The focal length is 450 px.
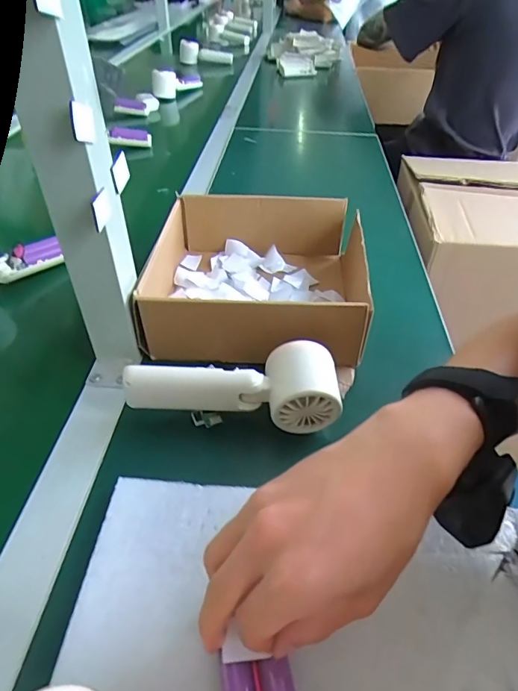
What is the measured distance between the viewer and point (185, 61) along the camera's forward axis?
1.460 m

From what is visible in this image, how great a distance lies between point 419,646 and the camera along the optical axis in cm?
24.4

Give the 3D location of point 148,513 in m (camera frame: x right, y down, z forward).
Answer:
(-0.074, 0.113, 0.300)

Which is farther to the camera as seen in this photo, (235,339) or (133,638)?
(235,339)

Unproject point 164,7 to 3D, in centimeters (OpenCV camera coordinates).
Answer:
(-39.7, -142.3, 188.0)

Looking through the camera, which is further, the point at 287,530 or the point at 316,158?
the point at 316,158

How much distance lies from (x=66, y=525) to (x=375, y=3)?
2732mm

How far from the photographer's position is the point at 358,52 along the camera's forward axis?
1339 mm

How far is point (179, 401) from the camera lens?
0.350m

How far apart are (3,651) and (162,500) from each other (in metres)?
0.116

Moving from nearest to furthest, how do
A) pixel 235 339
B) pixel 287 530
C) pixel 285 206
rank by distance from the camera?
1. pixel 287 530
2. pixel 235 339
3. pixel 285 206

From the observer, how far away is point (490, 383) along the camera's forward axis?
25.1cm

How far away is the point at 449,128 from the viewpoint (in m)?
1.135

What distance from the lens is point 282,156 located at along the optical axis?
38.41 inches

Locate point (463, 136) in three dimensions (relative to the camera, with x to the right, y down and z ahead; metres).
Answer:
(0.517, -0.530, 1.133)

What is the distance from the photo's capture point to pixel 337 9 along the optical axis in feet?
7.228

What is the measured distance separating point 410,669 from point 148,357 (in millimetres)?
304

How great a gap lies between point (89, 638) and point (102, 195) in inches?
10.89

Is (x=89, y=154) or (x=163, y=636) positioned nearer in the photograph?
(x=163, y=636)

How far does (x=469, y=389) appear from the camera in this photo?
0.811ft

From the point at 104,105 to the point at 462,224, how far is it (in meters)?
0.672

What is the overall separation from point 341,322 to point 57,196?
236 mm

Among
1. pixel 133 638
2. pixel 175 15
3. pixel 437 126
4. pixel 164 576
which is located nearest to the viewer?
pixel 133 638
